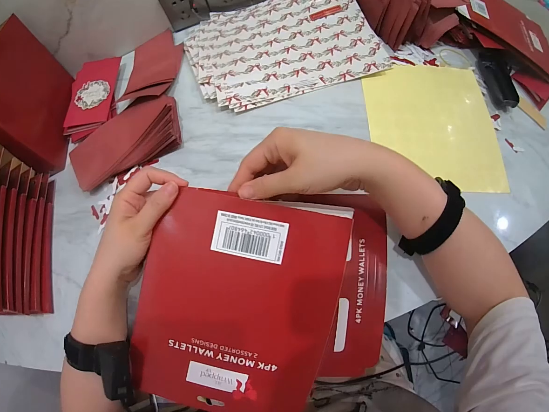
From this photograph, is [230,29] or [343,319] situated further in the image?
[230,29]

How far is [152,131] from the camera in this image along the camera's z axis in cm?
35.5

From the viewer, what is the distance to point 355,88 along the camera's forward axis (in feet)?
1.25

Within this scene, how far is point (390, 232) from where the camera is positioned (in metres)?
0.30

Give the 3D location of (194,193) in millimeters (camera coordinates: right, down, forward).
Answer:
(-81, -12, 281)

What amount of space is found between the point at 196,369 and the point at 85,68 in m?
0.57

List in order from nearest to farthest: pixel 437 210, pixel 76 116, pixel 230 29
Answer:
pixel 437 210
pixel 76 116
pixel 230 29

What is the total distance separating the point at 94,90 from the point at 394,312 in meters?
0.57

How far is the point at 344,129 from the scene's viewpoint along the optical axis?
35.6 cm

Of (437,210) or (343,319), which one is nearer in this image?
(437,210)

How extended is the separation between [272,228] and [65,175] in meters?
0.38

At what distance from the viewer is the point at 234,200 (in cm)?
27.9

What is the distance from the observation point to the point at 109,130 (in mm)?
382

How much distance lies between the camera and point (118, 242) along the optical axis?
252 mm

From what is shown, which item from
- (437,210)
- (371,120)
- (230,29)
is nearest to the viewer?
(437,210)

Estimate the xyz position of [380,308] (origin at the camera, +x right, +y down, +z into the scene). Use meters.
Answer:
(0.117, 0.109, 0.280)

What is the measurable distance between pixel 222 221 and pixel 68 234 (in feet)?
0.91

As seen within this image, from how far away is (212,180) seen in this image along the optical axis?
1.188 feet

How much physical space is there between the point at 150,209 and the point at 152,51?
39.2 centimetres

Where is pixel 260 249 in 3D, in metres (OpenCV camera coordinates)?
(-0.013, 0.042, 0.275)

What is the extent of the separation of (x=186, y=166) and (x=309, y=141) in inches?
7.75

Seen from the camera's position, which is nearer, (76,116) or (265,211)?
(265,211)

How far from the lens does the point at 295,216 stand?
0.28 meters
